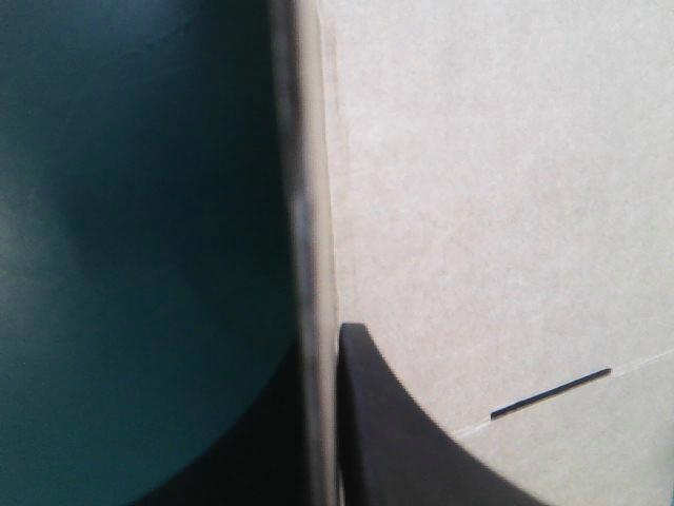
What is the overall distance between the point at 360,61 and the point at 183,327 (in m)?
0.098

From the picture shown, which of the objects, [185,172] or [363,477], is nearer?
[363,477]

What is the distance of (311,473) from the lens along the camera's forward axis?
0.212 feet

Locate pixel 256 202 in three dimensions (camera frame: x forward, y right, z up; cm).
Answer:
(15.9, -2.3, 0.7)

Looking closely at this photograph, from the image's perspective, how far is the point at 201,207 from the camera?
0.155 metres

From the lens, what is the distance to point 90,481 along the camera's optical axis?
0.171 m

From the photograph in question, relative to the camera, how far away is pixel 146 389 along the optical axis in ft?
0.547

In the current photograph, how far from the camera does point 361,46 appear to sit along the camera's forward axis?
0.501 ft

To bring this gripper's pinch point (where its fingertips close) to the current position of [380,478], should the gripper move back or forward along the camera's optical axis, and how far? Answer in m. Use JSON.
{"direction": "back", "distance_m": 0.057}

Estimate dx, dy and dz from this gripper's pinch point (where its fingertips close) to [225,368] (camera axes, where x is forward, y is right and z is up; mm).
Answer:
(52, -37, -15)

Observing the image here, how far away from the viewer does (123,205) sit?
149mm

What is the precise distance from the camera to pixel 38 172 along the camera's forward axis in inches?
5.53

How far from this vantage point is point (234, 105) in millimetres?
149

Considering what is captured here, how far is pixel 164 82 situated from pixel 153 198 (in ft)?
0.107

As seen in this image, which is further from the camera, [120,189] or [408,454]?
[120,189]

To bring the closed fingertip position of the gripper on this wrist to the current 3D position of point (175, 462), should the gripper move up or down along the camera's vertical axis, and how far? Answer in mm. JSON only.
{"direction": "down", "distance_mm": 48}

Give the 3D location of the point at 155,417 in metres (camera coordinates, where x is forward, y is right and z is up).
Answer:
(0.170, -0.058, -0.062)

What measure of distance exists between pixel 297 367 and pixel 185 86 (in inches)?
3.45

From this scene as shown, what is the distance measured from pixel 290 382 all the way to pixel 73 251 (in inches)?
3.58

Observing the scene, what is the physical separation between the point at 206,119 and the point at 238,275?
0.049 meters

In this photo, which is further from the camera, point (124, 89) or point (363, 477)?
point (124, 89)

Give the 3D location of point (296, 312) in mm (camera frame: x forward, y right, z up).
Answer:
(172, -12, -28)

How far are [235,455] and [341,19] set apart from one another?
0.122 metres

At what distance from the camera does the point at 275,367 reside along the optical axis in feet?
0.576

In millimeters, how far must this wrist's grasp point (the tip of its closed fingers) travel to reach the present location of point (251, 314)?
56
